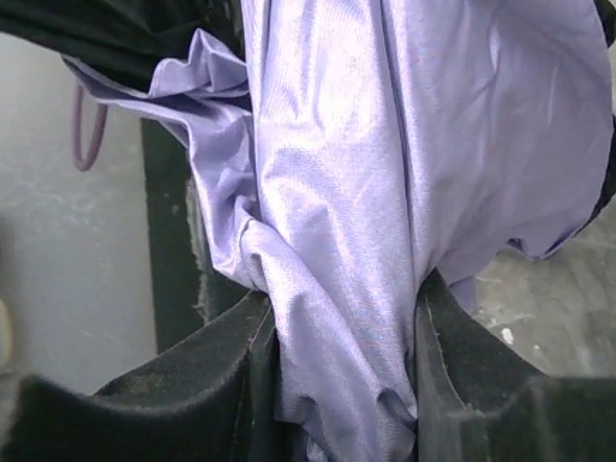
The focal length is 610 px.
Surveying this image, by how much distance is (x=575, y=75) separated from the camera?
13.4 cm

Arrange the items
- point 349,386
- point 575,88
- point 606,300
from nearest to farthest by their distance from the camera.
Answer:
point 349,386
point 575,88
point 606,300

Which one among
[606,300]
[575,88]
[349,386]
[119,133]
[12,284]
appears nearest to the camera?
[349,386]

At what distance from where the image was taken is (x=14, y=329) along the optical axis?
570mm

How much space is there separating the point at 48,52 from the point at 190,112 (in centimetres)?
51.3

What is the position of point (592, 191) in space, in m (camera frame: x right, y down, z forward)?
(0.075, -0.010, 0.153)

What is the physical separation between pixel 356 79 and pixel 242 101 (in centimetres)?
4.1

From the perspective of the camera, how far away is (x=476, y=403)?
0.068 meters

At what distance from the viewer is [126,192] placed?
497 mm

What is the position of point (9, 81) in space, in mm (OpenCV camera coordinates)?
(-292, -149, 633)

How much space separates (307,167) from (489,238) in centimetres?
4.9

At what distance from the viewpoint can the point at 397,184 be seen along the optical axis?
0.347ft

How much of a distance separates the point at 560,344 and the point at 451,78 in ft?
0.707

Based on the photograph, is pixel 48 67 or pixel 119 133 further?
pixel 48 67

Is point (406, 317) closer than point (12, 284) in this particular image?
Yes

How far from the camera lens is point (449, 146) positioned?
0.371ft

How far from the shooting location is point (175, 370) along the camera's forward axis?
0.083m

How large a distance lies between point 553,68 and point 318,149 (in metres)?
0.061

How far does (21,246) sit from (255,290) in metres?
0.523

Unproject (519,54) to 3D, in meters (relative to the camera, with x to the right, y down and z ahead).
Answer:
(0.045, -0.037, 0.124)

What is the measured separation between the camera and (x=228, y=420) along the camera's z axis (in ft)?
0.225

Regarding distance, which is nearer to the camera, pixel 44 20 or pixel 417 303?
pixel 417 303

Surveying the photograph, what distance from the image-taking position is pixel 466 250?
0.427 feet
